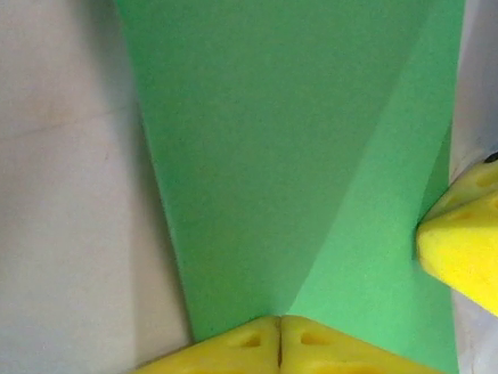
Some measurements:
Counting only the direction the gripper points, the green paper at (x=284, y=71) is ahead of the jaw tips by 0.014 m.
